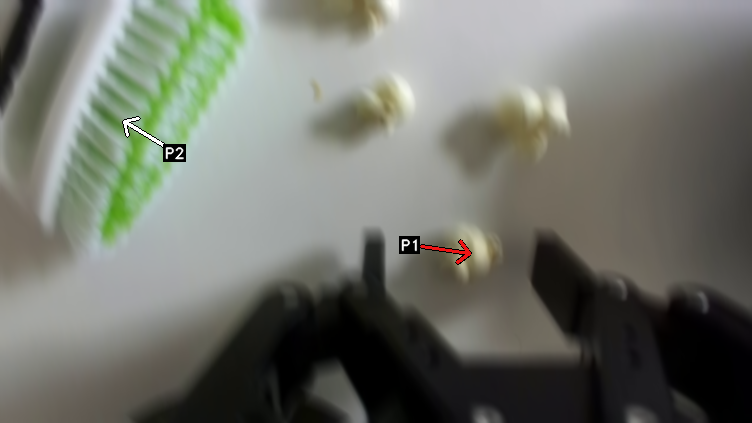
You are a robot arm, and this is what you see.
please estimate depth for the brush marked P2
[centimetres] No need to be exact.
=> The distance from the camera to the brush marked P2 is 13 centimetres.
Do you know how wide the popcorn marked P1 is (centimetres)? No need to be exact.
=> The popcorn marked P1 is roughly 2 centimetres across.
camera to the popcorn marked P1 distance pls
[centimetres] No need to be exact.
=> The distance between the lens and the popcorn marked P1 is 17 centimetres.
